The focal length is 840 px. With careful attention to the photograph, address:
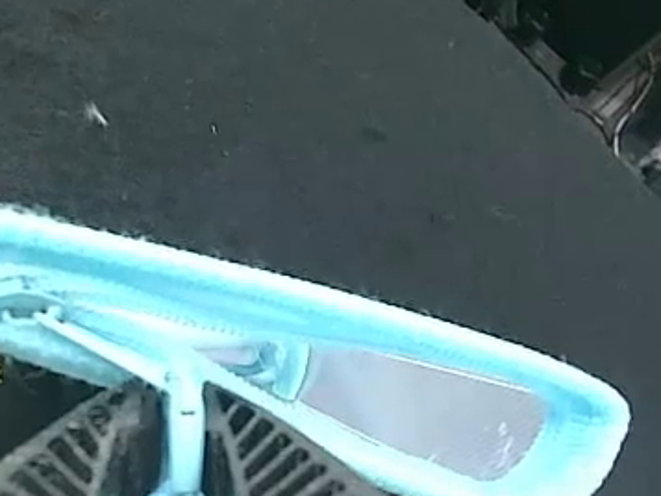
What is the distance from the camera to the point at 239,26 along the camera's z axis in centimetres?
39.1

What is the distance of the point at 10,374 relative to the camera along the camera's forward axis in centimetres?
28.3

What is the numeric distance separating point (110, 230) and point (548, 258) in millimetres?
214

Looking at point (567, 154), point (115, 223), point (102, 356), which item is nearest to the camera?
point (102, 356)

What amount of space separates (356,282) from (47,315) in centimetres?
23.1

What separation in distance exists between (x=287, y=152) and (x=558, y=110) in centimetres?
16.8

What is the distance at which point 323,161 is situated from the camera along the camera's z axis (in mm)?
382

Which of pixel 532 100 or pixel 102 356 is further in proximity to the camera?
pixel 532 100

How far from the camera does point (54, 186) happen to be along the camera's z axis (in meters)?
0.319

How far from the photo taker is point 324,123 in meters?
0.391

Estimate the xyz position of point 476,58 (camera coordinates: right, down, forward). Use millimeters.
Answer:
(75, -99, 453)

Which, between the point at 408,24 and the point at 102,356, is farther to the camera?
the point at 408,24

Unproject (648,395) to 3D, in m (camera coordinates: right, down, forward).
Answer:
(0.147, 0.069, 0.413)

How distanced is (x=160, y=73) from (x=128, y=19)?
0.029 metres

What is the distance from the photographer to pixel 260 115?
1.236ft

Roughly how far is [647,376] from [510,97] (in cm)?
15.4

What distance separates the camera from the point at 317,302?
0.149 metres

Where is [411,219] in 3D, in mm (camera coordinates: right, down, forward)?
(37, -13, 391)

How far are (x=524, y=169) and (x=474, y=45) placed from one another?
7.3 cm

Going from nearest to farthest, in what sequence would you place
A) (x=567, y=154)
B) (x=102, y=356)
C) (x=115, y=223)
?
(x=102, y=356) < (x=115, y=223) < (x=567, y=154)

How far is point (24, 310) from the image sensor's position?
145 millimetres

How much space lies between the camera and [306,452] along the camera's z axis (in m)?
0.108
